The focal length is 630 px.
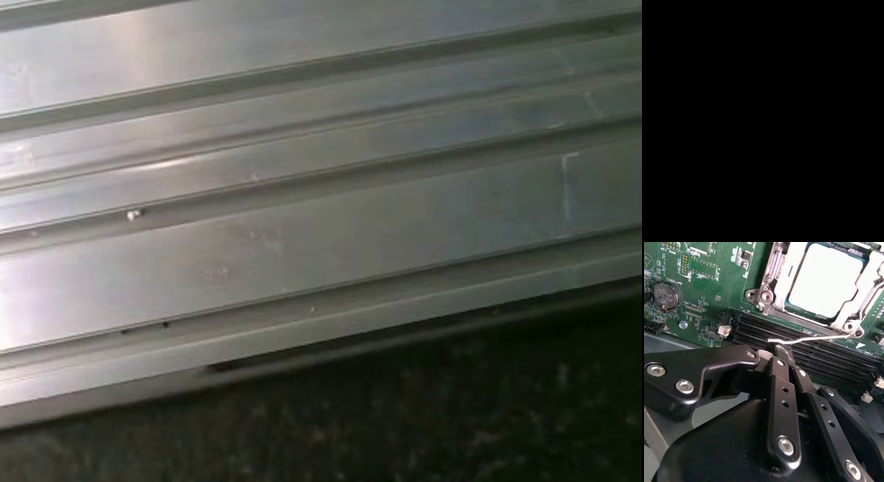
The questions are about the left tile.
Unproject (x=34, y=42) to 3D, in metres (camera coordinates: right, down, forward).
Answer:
(-0.102, -0.071, 0.217)

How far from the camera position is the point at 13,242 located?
0.206 metres

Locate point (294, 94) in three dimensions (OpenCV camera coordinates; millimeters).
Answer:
(-10, -53, 231)

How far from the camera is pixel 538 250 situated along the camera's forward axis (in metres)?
0.236

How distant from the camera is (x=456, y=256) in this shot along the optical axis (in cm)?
23.1

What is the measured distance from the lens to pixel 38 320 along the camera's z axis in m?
0.204

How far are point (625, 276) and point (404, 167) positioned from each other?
0.089 m

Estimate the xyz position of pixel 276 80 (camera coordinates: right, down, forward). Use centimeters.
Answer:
(-1.6, -5.8, 23.0)

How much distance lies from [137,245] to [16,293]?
44 mm

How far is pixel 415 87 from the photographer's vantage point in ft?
0.783

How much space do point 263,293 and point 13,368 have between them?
8.9 cm

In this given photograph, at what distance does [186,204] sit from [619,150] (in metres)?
0.161

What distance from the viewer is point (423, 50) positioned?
241 millimetres

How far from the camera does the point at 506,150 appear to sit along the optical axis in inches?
9.47

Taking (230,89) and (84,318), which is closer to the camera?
(84,318)

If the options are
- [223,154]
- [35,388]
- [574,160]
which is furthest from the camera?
[574,160]

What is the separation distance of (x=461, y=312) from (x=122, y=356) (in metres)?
0.119

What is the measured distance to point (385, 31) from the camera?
240 mm

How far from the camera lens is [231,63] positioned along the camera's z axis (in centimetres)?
22.8

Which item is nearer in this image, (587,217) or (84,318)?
(84,318)

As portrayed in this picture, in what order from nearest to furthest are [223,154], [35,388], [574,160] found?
[35,388] → [223,154] → [574,160]

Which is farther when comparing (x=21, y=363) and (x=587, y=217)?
(x=587, y=217)

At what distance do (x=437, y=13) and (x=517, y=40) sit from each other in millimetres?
32
